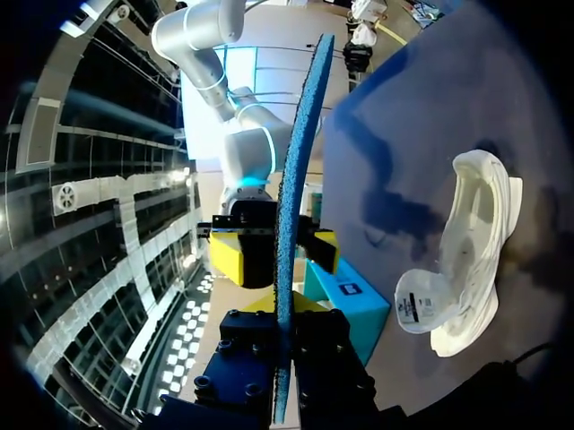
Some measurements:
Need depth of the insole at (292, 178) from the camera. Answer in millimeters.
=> Roughly 66 millimeters
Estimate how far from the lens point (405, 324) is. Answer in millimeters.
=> Roughly 134 millimeters
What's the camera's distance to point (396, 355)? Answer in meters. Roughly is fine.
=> Roughly 0.30 meters
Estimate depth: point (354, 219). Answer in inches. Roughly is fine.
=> Roughly 24 inches
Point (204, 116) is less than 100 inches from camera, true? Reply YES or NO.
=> YES
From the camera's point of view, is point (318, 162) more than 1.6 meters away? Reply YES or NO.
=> YES
